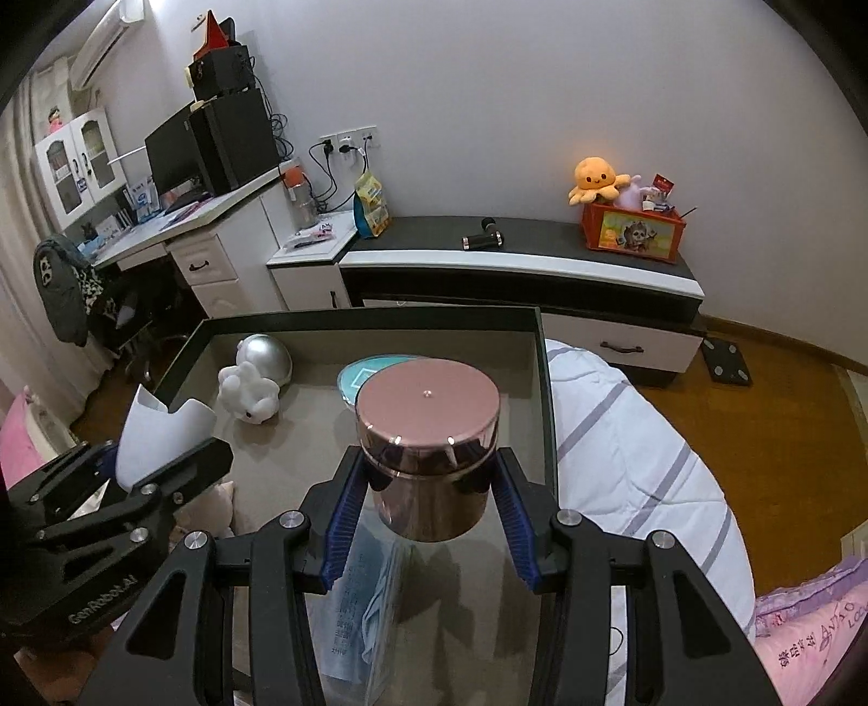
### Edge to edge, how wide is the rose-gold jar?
1.5 inches

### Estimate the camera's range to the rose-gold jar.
3.8 inches

